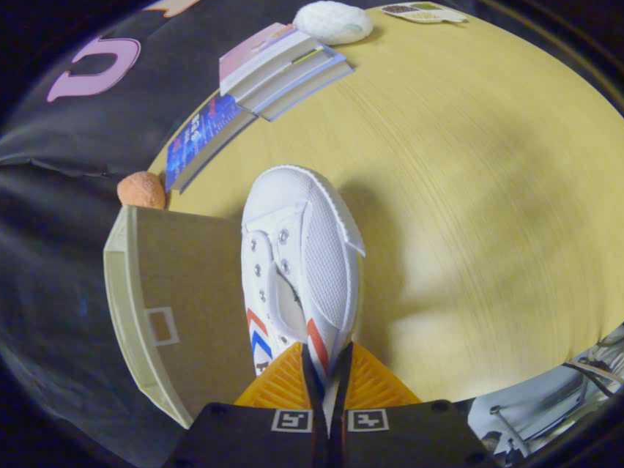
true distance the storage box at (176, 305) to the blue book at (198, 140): 36.5 cm.
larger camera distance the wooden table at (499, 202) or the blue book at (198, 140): The blue book.
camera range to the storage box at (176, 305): 20.3 cm.
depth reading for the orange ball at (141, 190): 46.9 cm.
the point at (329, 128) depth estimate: 29.0 cm.
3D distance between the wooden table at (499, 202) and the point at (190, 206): 51.5 cm.
